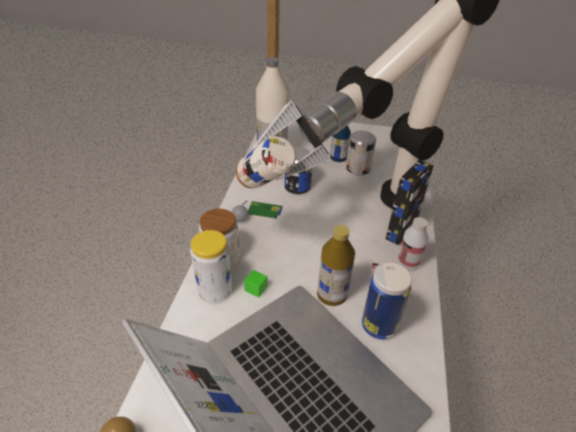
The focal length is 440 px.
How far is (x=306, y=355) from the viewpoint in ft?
2.67

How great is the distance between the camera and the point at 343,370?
2.605 feet

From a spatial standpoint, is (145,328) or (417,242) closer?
(145,328)

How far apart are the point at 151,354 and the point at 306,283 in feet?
1.37

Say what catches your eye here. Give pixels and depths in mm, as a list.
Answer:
- cube (256,283): 909 mm
- box (409,200): 966 mm
- jar (211,265): 834 mm

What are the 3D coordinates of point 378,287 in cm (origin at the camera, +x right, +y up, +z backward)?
(16.0, -12.7, -77.6)

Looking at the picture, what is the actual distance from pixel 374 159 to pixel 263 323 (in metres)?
0.68

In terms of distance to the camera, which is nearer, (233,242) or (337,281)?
(337,281)

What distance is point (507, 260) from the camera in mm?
2114

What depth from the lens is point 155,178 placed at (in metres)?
2.53

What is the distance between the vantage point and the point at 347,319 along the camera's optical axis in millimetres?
893

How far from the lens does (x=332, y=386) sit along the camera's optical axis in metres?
0.77

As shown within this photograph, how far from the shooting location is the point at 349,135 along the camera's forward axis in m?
1.27

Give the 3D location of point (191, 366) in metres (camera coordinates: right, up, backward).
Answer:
(-0.150, -0.234, -0.681)

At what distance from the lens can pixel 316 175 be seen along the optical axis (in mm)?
1264

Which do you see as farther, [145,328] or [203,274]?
[203,274]

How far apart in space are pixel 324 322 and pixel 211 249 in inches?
10.51

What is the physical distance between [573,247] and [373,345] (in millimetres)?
1847
